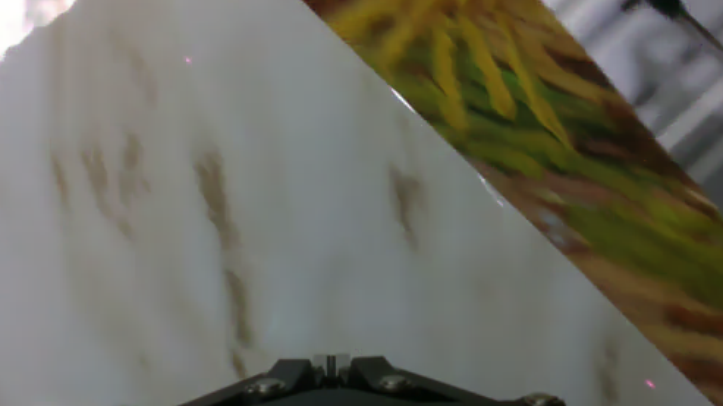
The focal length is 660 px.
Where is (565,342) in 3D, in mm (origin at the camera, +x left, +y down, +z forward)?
(-99, 67, 327)

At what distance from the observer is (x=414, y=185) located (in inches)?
12.91

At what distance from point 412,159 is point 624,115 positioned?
0.105 m

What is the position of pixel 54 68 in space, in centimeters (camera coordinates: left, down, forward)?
(15.4, -6.8, 32.9)

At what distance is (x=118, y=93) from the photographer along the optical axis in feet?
1.080

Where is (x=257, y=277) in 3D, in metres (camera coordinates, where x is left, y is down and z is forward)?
(0.052, 0.037, 0.329)

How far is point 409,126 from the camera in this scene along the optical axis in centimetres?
32.8

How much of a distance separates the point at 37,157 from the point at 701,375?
1.126ft

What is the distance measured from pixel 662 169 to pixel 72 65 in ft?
0.971

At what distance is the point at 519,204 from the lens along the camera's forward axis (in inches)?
12.90

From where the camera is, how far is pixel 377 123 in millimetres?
328

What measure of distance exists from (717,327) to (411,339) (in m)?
0.147

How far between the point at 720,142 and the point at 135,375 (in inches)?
12.19

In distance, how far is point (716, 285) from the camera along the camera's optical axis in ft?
1.072

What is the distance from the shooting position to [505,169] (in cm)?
32.8

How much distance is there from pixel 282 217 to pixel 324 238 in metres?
0.024

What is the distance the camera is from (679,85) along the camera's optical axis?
0.328m

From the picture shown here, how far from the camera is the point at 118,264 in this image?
1.083ft
